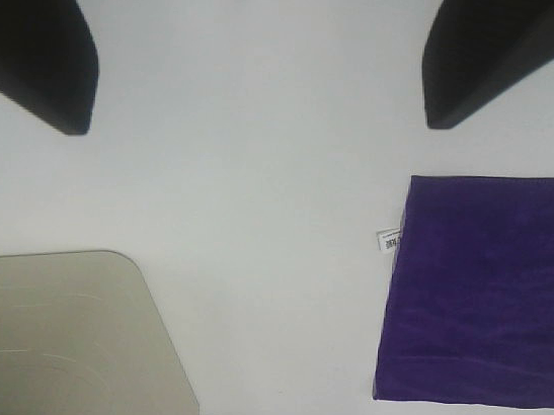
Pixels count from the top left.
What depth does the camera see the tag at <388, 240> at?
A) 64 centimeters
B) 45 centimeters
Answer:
B) 45 centimeters
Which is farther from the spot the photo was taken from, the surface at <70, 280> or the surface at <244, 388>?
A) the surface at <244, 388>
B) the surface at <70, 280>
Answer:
A) the surface at <244, 388>
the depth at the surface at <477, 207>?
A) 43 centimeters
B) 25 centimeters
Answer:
A) 43 centimeters
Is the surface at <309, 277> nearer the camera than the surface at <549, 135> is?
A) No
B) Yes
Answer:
A) No
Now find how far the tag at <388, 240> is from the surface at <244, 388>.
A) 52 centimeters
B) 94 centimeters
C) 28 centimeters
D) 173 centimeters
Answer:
C) 28 centimeters
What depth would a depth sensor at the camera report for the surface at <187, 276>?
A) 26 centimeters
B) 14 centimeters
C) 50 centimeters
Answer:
C) 50 centimeters
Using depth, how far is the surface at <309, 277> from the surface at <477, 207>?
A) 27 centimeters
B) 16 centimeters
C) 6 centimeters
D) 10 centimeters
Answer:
B) 16 centimeters
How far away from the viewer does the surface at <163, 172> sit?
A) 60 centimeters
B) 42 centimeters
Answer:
B) 42 centimeters
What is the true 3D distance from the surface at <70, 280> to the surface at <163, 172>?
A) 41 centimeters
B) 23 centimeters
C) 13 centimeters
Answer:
C) 13 centimeters
